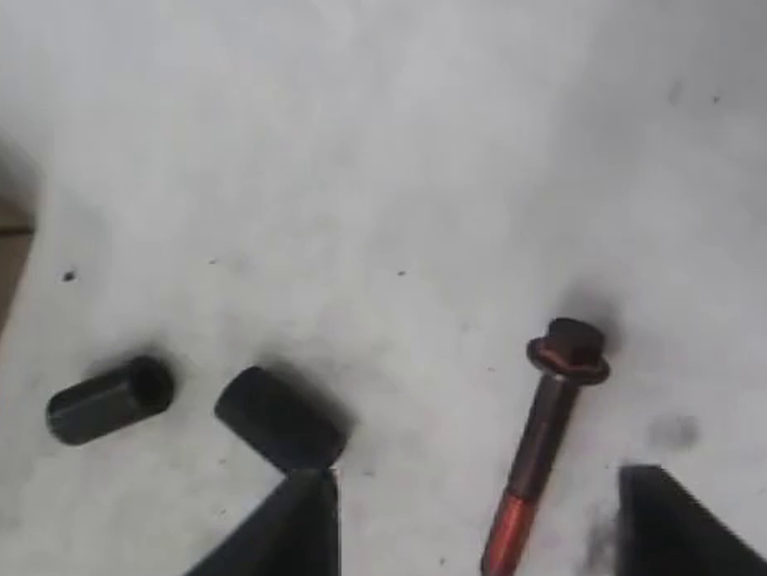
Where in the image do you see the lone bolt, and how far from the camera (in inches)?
(548, 444), 7.5 in
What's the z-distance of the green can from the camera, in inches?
not in the image
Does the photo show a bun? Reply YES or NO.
NO
